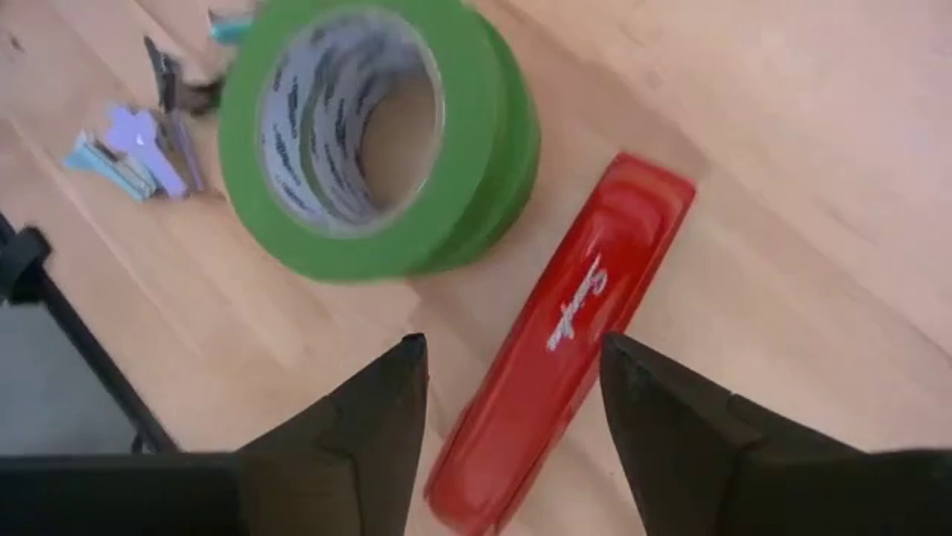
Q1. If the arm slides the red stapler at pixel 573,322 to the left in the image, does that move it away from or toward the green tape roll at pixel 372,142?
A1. Toward

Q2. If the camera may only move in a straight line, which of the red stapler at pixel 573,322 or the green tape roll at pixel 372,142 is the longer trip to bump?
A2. The green tape roll

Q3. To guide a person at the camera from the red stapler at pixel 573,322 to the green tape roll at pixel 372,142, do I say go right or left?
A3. Left

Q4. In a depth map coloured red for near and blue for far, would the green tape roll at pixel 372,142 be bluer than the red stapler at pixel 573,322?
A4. Yes

